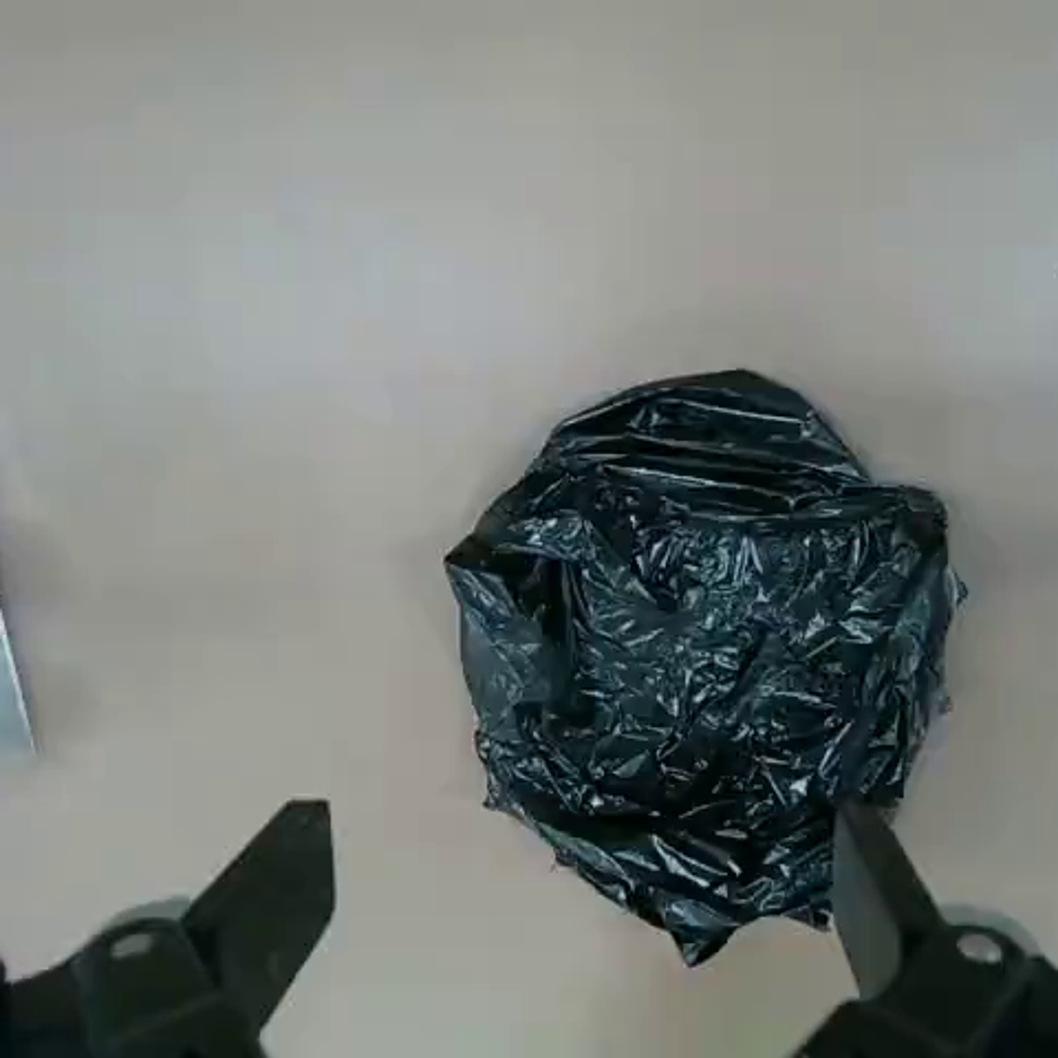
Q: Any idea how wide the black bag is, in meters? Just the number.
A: 0.331
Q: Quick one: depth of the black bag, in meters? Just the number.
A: 0.599
